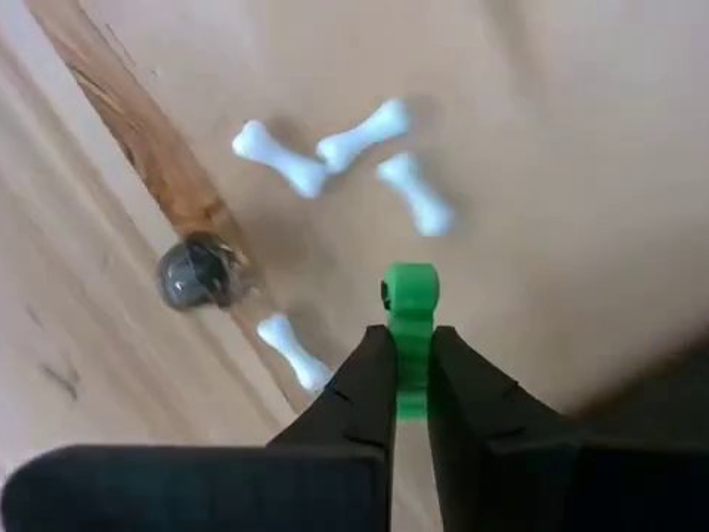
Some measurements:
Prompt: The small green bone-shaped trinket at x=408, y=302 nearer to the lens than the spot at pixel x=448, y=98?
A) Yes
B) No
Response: A

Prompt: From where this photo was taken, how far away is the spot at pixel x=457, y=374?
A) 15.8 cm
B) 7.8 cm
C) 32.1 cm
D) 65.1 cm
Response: B

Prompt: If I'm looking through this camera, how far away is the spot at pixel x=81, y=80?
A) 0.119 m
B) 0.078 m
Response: A

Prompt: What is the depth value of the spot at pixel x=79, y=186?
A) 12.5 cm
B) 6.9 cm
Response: A

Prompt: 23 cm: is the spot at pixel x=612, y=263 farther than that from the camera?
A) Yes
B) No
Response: B

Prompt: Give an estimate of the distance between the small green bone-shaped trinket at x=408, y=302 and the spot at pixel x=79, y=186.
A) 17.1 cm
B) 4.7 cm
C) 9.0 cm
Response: C

